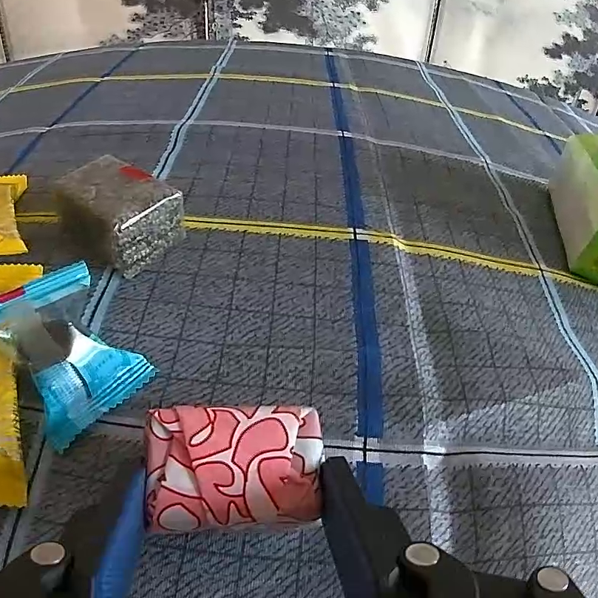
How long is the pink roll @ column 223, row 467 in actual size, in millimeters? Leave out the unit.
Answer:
42
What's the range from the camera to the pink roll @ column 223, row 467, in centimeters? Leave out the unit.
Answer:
10.6
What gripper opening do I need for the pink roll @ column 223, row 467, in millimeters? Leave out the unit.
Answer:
30
